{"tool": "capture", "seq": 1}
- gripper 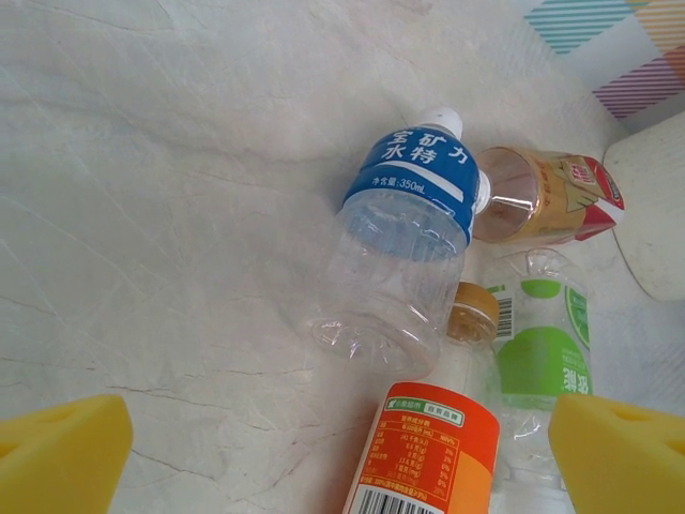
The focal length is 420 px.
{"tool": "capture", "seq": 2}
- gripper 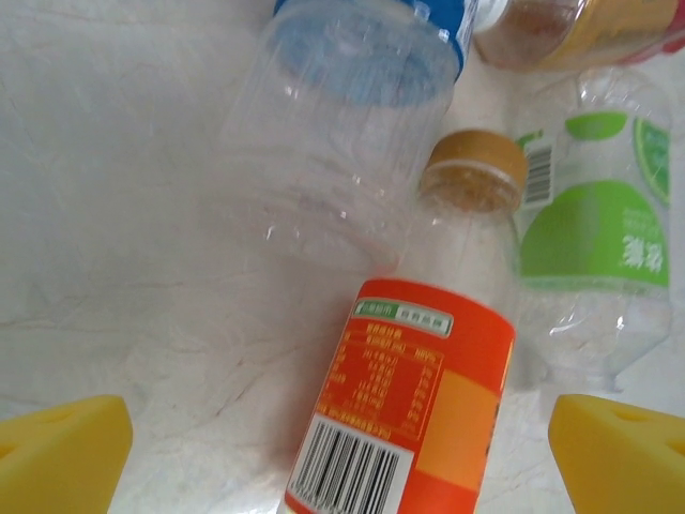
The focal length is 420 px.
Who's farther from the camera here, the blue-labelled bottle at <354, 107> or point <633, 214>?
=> point <633, 214>
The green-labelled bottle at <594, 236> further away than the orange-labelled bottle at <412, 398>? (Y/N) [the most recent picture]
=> Y.
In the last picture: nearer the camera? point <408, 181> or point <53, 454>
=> point <53, 454>
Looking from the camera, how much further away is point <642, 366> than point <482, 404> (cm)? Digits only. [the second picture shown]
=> 14.2
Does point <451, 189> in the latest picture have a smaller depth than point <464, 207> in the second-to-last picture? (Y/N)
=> Y.
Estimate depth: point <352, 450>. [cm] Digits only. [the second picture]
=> 11.6
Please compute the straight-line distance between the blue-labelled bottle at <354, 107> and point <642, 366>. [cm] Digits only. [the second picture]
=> 26.6
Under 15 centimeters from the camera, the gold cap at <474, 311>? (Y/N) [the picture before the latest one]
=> N.
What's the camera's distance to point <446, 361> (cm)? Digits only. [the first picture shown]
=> 26.3
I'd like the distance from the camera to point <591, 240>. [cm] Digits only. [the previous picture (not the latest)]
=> 45.0
